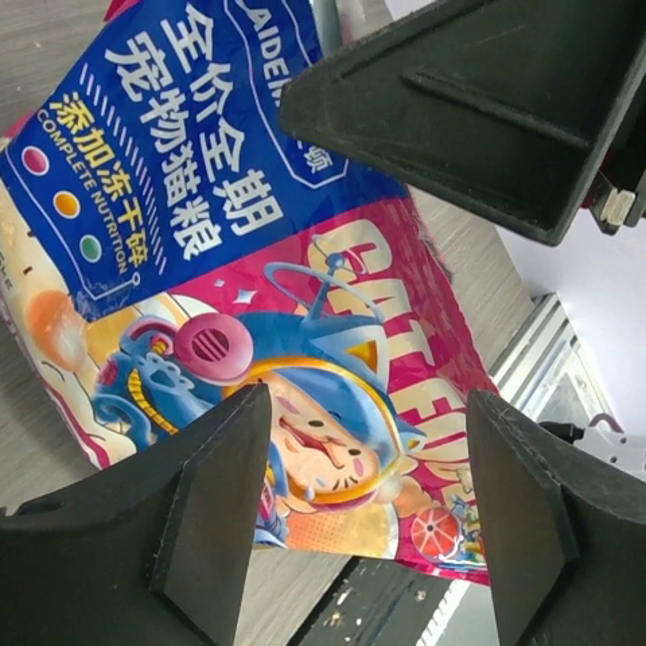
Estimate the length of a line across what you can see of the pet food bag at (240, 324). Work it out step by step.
Real span: about 23.3 cm
Edges: (93, 40), (360, 555)
Span in pixels = sqrt((360 - 93)^2 + (555 - 40)^2) = 580 px
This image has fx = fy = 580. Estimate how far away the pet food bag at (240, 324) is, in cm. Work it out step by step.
Distance from the camera = focal length * real span / span in pixels = 580 * 23.3 / 580 = 23.3 cm
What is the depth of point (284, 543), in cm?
27.2
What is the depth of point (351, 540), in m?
0.26
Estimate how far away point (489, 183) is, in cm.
15.3
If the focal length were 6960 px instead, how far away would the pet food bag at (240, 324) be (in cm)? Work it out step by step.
Distance from the camera = focal length * real span / span in pixels = 6960 * 23.3 / 580 = 279.6 cm
